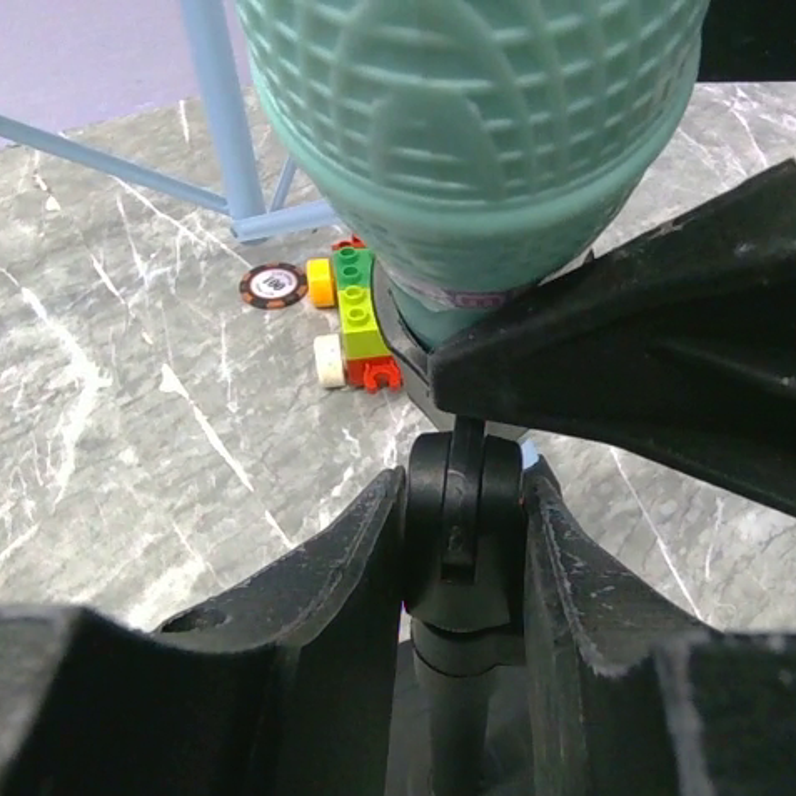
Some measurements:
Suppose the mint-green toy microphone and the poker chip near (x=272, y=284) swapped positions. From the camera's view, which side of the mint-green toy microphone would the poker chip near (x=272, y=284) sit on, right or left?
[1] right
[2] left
[1] right
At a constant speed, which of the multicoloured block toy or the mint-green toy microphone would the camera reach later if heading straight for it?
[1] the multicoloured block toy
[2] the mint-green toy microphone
[1] the multicoloured block toy
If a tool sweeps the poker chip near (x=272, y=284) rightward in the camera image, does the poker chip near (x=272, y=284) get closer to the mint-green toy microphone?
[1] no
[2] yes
[2] yes
